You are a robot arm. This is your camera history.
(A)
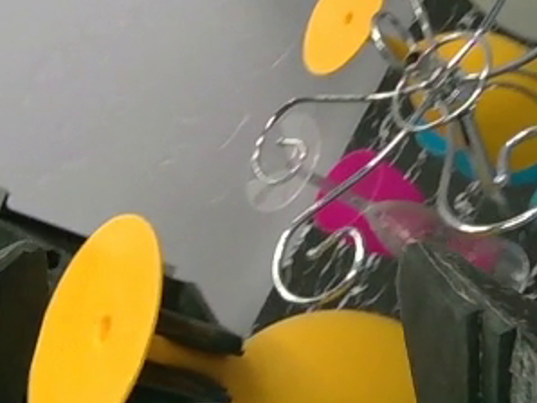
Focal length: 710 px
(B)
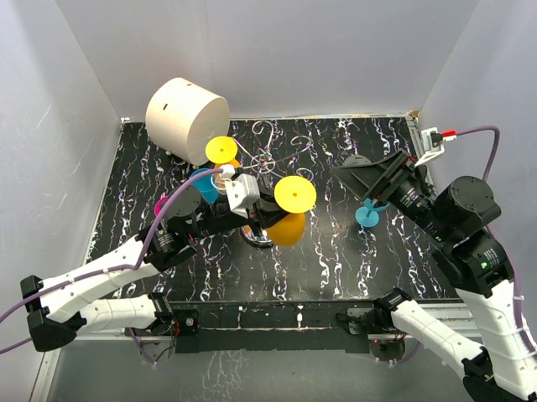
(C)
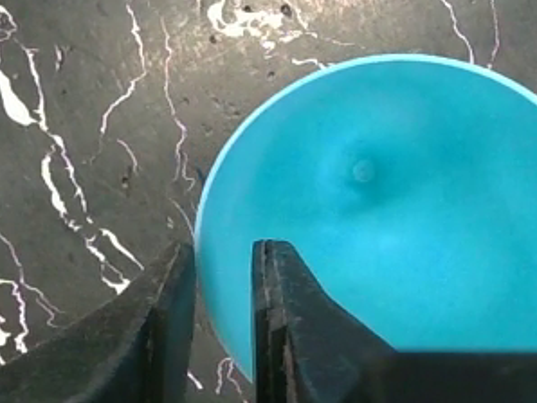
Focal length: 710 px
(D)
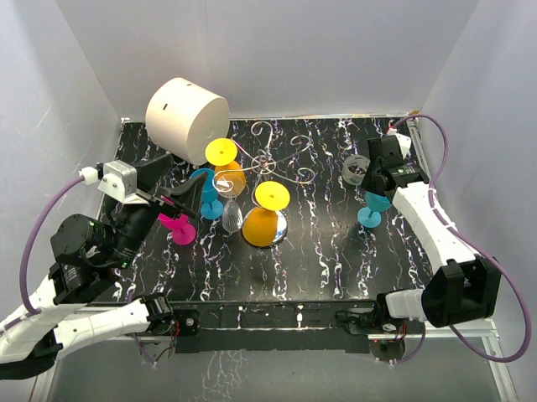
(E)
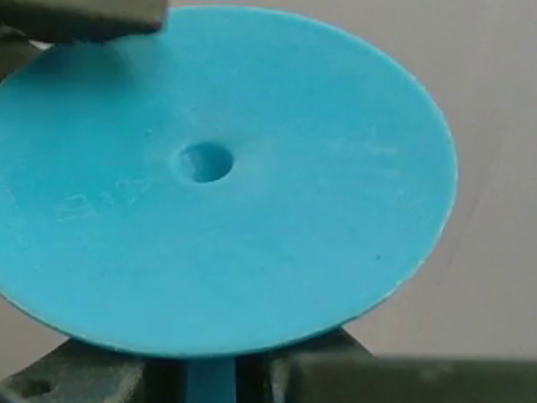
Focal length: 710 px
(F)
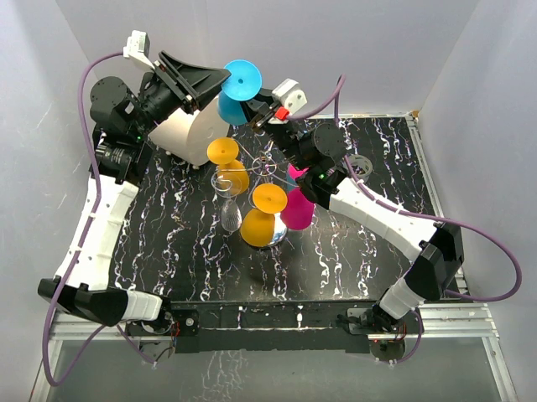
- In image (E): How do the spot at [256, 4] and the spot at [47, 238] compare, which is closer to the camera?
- The spot at [47, 238]
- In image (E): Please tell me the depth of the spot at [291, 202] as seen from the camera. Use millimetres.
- 99 mm
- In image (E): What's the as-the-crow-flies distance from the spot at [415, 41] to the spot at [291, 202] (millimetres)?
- 537 mm
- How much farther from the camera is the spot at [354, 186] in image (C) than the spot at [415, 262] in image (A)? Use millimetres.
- 69 mm
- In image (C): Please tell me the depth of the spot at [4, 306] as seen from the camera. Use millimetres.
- 324 mm
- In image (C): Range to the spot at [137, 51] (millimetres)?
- 298 mm
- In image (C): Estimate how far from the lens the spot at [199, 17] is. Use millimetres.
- 294 mm
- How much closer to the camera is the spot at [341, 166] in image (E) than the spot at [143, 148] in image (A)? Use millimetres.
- 778 mm
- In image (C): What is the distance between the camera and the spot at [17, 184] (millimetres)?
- 313 mm
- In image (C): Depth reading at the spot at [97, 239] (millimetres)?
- 316 mm
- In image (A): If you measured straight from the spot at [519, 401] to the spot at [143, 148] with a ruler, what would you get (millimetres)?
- 821 mm
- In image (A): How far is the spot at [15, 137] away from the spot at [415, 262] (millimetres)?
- 751 mm
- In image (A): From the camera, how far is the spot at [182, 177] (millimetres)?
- 911 mm
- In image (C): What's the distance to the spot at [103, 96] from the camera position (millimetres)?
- 303 mm
